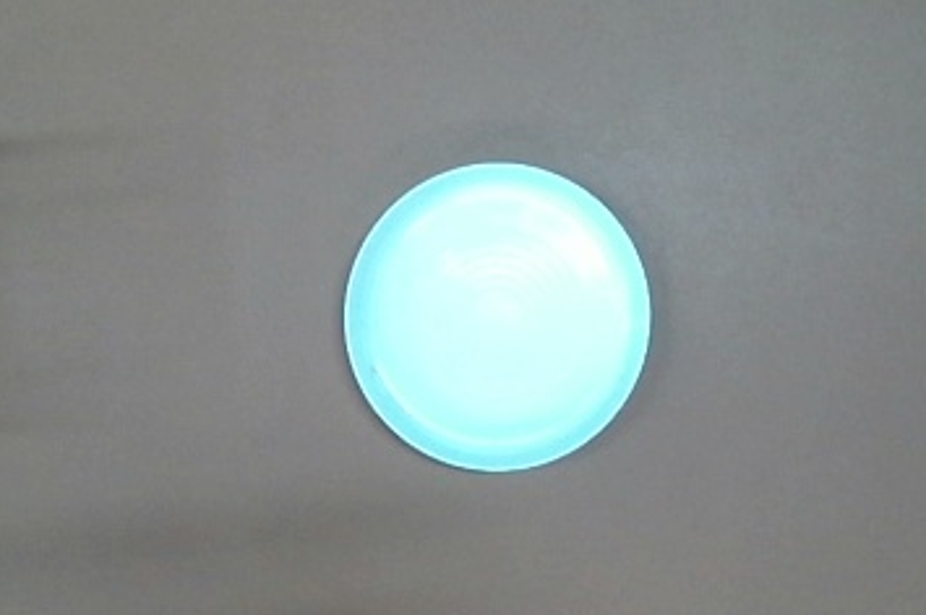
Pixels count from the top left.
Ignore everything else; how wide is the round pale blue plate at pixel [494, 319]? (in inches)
7.3 inches.
